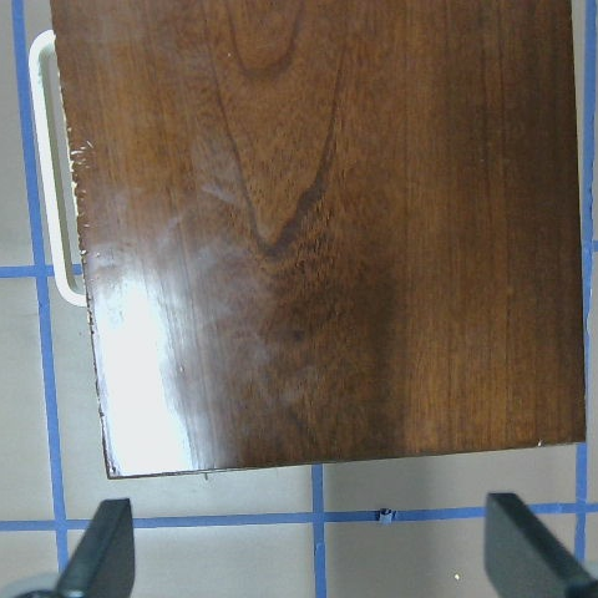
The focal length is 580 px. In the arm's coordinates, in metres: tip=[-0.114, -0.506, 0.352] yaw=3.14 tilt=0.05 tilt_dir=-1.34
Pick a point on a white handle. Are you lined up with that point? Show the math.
White handle: pixel (41, 49)
Where the gripper would land: (289, 393)
Offset right in the picture ≈ -0.141 m
Offset up in the picture ≈ 0.200 m
Picture right, in the arm's axes = (cos(yaw), sin(yaw)) = (cos(3.14), sin(3.14)) = (-1.000, 0.002)
Picture up, in the arm's axes = (-sin(yaw), cos(yaw)) = (-0.002, -1.000)
Move = offset right × picture right + offset up × picture up = -0.141 × (-1.000, 0.002) + 0.200 × (-0.002, -1.000) = (0.141, -0.200) m
New position = tip + move = (-0.114, -0.506) + (0.141, -0.200) = (0.027, -0.706) m
Length of the move = √(0.141² + (-0.200)²) = 0.245 m
Lined up (within 0.02 m)? 0.245 ≥ 0.02, so no
